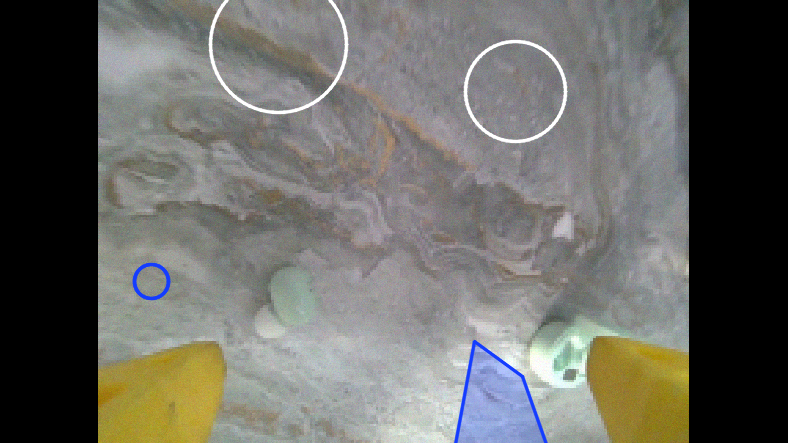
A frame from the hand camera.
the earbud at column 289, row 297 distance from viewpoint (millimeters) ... 140
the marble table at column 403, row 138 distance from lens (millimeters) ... 150
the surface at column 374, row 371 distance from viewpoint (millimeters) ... 170
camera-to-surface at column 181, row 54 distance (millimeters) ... 105
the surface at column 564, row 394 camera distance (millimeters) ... 270
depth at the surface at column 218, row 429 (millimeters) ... 137
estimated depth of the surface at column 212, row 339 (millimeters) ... 128
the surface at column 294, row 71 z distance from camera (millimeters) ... 122
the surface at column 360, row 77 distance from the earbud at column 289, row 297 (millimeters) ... 88
